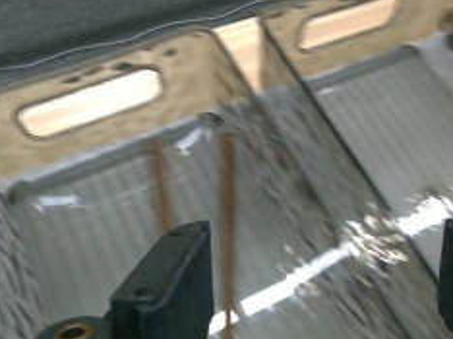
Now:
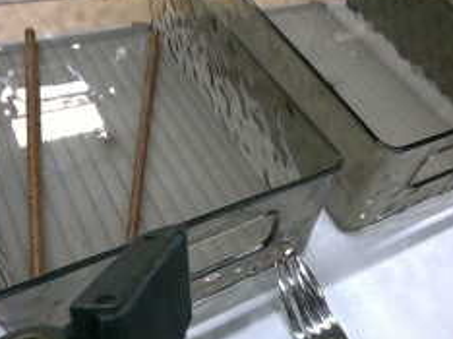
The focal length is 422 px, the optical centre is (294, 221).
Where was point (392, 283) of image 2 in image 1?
out of view
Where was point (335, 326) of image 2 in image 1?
out of view
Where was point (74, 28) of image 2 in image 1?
[139, 132]
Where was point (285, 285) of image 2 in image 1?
out of view
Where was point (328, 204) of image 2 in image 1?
out of view
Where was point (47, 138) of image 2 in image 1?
hidden
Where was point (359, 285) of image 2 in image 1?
out of view
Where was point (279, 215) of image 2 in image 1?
out of view
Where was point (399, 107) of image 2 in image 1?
out of view
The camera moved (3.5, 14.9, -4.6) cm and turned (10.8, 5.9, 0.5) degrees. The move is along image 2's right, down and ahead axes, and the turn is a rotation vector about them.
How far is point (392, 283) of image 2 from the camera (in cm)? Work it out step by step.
Same point in image 1: out of view, so can't triangulate
Depth: about 25.1 cm
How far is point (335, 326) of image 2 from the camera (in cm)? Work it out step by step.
Same point in image 1: out of view, so can't triangulate
Depth: about 22.6 cm
